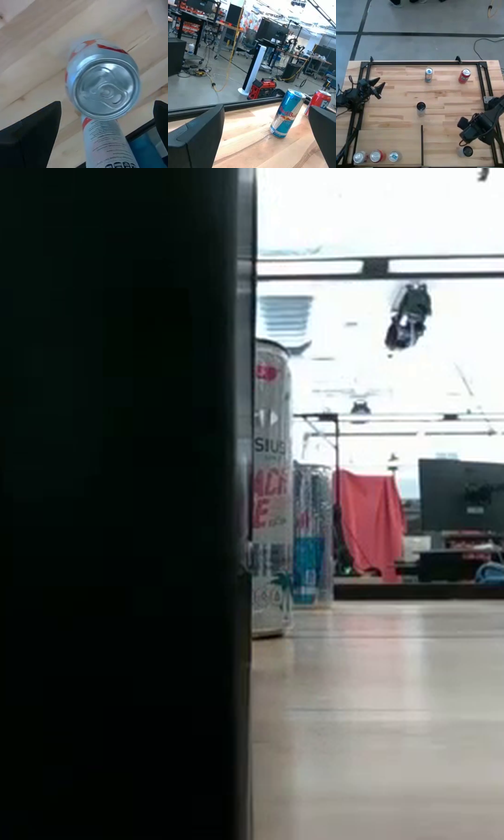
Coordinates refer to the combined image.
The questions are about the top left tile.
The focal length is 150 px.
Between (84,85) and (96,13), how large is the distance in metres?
0.135

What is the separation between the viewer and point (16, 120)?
26.7cm

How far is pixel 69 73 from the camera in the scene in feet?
0.429

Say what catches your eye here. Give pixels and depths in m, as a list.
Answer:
- silver can [106, 91]: 0.134 m

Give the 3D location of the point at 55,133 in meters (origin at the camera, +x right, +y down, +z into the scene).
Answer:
(-0.018, 0.031, 0.097)

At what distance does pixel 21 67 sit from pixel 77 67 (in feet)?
0.472

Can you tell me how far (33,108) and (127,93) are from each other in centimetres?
18.0

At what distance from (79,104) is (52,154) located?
0.216m

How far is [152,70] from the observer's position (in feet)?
0.839

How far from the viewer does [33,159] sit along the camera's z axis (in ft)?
0.235

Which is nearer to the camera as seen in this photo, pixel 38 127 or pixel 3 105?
pixel 38 127

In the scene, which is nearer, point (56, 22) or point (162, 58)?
point (56, 22)

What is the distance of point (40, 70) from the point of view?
240 mm

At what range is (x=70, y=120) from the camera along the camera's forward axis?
0.277 m

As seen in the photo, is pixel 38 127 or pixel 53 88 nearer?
pixel 38 127

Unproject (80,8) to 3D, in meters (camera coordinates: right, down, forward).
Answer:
(-0.005, -0.105, 0.211)

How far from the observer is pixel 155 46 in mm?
240

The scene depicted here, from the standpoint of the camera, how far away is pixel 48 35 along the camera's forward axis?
22.2 cm
